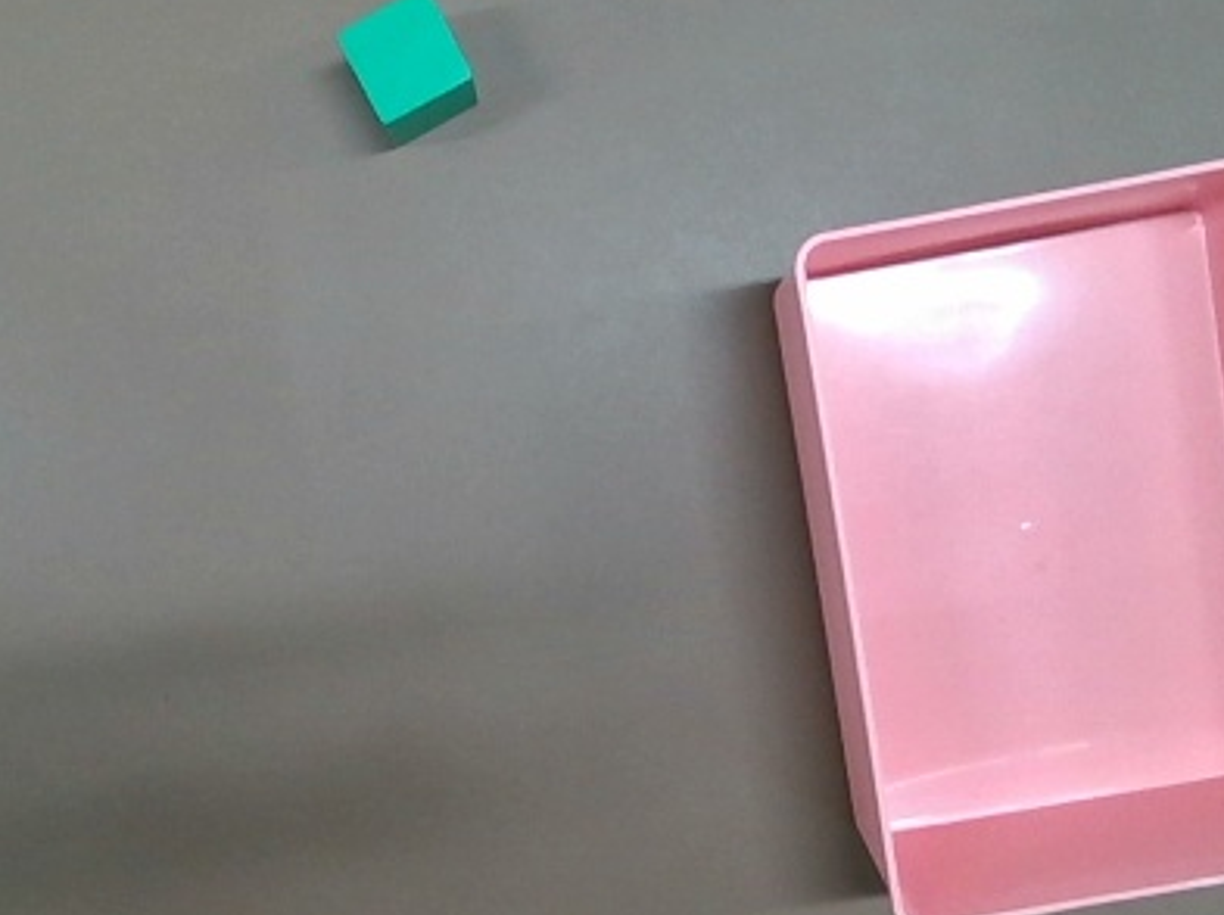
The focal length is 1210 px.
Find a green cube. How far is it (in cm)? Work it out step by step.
Pixel: (409, 63)
Endpoints: (381, 10), (441, 123)
Size in pixels = sqrt((441 - 381)^2 + (123 - 10)^2) = 128 px
Actual size ≈ 5.8 cm
Depth = focal length * actual size / size in pixels = 1210 * 5.8 / 128 = 54.8 cm
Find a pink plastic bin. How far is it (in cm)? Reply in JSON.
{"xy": [1088, 415], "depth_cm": 62.1}
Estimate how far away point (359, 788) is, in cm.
65.4
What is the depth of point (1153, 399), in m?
0.62
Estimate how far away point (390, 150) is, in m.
0.62
